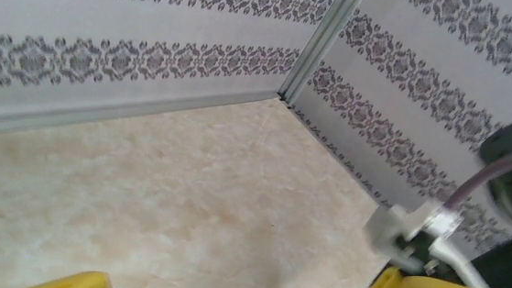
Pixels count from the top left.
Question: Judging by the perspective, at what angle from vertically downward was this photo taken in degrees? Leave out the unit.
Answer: 56

